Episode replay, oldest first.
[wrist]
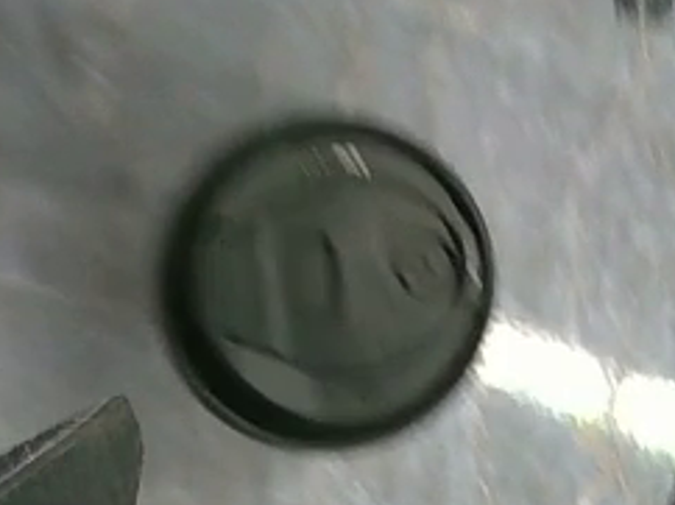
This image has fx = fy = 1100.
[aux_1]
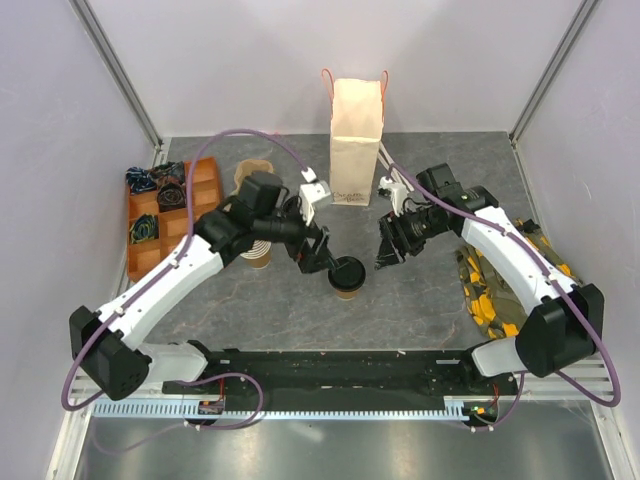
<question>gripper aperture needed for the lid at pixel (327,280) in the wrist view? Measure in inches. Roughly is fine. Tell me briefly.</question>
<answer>roughly 3 in</answer>
